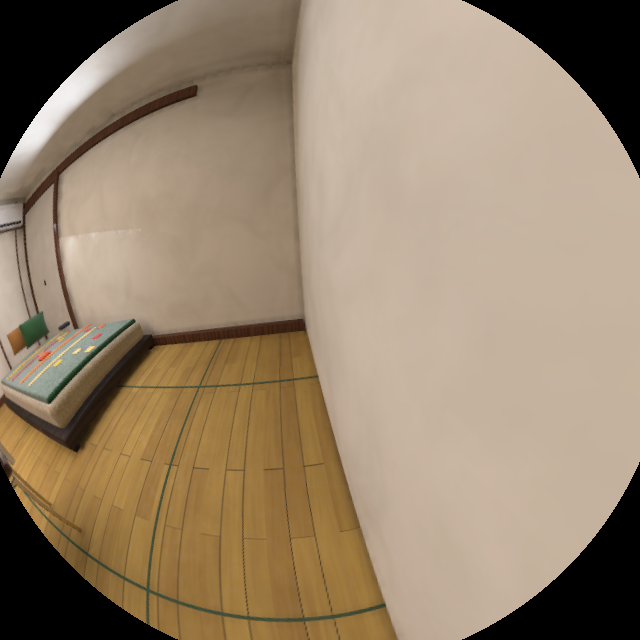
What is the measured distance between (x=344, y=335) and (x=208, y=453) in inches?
33.78

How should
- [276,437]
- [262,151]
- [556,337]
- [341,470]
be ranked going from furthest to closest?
[262,151] → [276,437] → [341,470] → [556,337]

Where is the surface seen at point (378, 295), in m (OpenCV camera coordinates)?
(0.082, -0.034, 0.286)

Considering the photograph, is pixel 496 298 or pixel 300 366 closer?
pixel 496 298

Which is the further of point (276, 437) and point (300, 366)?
point (300, 366)

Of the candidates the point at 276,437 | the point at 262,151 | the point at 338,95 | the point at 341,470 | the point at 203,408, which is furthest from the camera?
the point at 262,151

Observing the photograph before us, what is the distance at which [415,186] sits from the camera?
15.6 centimetres

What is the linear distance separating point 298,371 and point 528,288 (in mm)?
1351

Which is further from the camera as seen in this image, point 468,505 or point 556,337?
point 468,505

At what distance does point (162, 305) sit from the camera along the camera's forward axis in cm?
163.7

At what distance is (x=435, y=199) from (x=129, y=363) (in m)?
2.08

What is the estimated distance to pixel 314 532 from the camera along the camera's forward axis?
0.46m

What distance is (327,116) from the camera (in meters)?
0.36

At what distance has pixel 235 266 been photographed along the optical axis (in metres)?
1.65

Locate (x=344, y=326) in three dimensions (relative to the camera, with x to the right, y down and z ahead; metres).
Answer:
(0.059, 0.016, 0.503)

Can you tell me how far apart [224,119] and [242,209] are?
0.93 m

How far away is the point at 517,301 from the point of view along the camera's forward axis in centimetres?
8.2

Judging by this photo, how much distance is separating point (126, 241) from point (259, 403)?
6.416ft

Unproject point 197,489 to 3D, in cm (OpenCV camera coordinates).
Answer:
(-50.8, 70.3, 56.8)

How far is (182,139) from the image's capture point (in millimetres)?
1072

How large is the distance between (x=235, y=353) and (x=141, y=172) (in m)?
1.95

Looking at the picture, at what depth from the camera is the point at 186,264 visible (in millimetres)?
1550

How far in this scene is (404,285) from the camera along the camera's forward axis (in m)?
0.21
